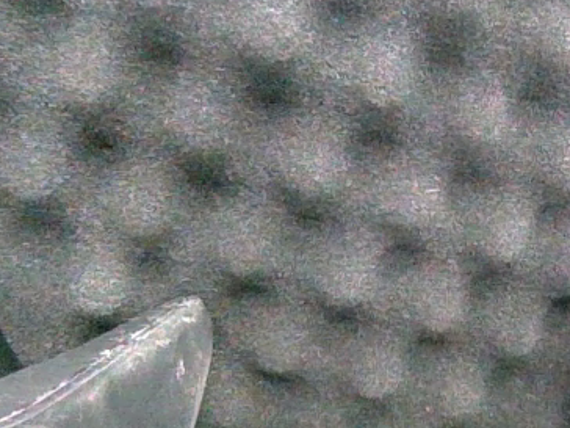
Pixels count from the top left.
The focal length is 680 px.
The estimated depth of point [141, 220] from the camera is 0.135 m.
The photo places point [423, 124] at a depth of 0.128 m.
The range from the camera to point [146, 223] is 0.136 m.
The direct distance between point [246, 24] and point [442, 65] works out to 0.036 m.
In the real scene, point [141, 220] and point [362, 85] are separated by 0.049 m, point to point.
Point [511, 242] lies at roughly 0.133 m from the camera.
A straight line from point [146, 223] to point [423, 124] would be 0.056 m long.
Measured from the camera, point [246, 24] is 0.122 m away.
